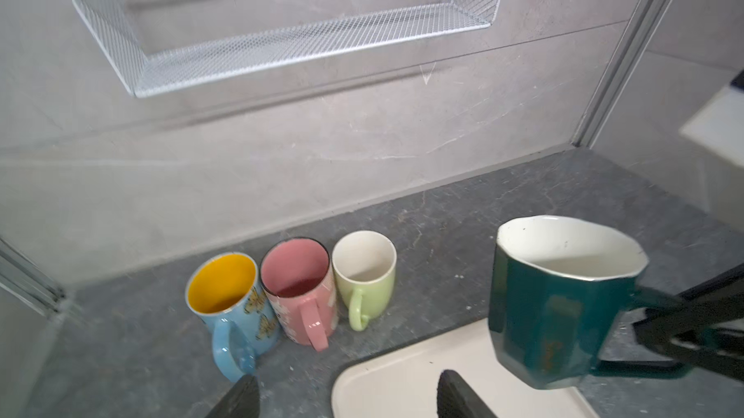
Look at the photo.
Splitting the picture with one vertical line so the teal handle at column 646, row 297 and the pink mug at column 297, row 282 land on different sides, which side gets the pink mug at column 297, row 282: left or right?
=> left
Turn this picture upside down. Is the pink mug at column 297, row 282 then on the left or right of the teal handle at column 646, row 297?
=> right
